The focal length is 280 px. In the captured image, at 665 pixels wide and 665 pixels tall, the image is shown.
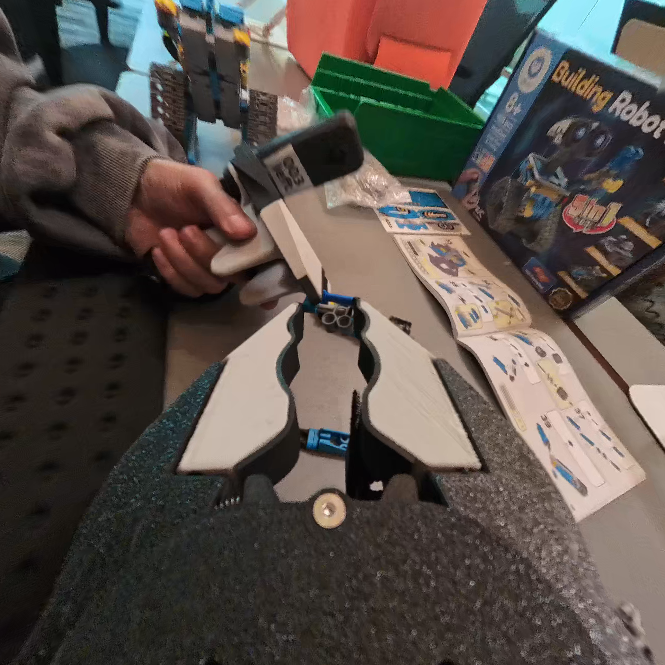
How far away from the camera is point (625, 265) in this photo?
32.4 cm

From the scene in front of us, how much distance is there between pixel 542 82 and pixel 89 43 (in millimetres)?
1474

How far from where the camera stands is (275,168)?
23.8 cm

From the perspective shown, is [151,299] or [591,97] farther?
[591,97]

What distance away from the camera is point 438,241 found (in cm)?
42.9

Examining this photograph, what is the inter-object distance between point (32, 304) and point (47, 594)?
17.7cm

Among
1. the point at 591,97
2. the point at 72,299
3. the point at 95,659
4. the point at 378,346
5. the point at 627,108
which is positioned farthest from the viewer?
the point at 591,97

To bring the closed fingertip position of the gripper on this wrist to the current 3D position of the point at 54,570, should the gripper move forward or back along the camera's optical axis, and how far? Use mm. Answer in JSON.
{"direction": "back", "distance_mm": 21}

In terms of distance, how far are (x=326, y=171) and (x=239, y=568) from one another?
0.264 metres

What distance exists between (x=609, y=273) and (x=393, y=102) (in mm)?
538

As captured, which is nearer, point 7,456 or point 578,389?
point 7,456

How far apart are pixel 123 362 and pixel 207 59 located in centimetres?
33.6

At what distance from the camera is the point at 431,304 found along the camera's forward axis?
0.346 meters

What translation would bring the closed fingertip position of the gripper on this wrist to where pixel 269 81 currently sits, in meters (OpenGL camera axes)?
(-0.144, 0.560, -0.487)

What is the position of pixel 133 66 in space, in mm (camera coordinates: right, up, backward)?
(-358, 478, -501)

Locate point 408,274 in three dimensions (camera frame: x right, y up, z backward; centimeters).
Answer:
(10.0, 7.6, -36.8)

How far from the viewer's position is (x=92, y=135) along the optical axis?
0.193 meters

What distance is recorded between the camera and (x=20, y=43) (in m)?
0.694

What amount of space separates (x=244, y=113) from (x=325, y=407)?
40.6cm

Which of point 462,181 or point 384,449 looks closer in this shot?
point 384,449

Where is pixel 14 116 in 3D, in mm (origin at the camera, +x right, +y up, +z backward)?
(-210, 143, -185)

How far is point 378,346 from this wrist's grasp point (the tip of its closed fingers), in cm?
5.8

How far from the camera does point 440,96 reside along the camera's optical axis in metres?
0.603

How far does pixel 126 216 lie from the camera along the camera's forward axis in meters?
0.207

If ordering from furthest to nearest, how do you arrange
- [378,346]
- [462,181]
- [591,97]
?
[462,181] → [591,97] → [378,346]

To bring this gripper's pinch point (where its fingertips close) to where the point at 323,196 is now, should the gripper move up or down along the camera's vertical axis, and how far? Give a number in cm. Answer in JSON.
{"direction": "up", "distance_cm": 19.1}

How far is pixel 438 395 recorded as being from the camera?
0.265 ft
